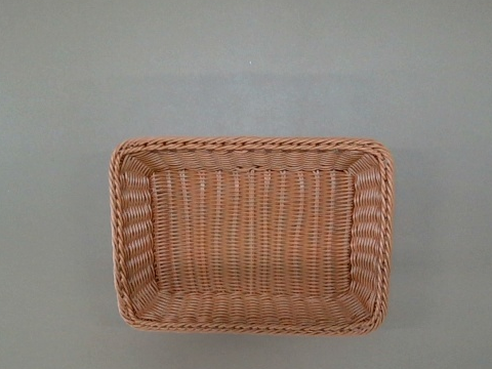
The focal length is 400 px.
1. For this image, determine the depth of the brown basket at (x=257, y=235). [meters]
Roughly 0.549m from the viewpoint.
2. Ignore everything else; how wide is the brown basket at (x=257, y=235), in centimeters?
Roughly 24.5cm.
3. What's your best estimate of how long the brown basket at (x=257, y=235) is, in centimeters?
around 34.4cm
